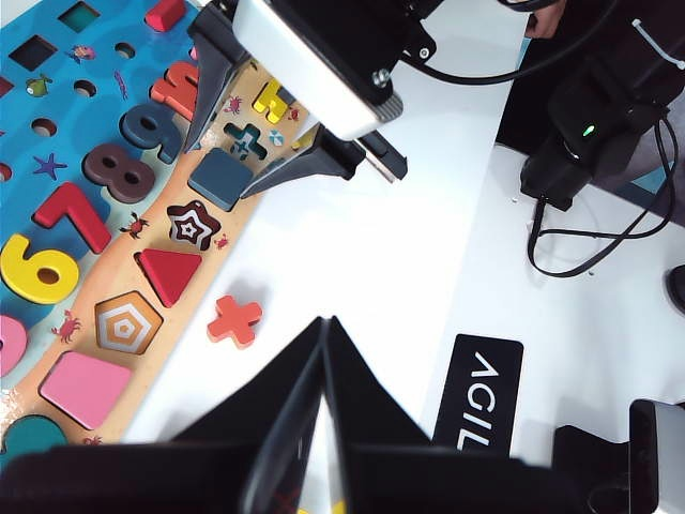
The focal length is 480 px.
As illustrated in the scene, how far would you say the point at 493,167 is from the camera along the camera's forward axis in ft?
1.988

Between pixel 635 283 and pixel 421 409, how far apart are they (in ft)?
1.201

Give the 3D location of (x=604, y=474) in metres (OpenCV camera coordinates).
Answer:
(0.220, 0.189, 0.425)

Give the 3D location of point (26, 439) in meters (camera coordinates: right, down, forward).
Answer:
(-0.173, 0.097, 0.258)

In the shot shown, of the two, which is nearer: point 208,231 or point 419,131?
point 208,231

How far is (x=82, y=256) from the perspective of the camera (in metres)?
0.310

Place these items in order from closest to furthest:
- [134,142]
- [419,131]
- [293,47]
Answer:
[293,47]
[134,142]
[419,131]

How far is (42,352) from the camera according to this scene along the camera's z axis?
28.0 centimetres

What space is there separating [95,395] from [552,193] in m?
0.484

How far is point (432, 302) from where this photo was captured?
42.6 centimetres

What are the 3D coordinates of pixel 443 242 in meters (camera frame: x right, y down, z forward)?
(0.087, -0.015, 0.457)

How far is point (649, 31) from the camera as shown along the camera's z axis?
1.232 ft

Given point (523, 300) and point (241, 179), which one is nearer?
point (241, 179)

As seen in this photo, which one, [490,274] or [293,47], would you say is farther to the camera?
[490,274]

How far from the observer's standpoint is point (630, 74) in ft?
1.309

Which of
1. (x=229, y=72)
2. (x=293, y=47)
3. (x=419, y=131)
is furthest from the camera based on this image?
(x=419, y=131)

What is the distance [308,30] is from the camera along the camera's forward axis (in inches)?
7.18

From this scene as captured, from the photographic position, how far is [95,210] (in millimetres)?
322

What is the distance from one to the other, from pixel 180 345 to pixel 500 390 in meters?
0.294

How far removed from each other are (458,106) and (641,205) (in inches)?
11.77

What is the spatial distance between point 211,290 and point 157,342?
0.172 ft

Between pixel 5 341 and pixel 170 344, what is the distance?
9.0 centimetres

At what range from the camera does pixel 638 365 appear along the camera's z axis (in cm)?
52.4
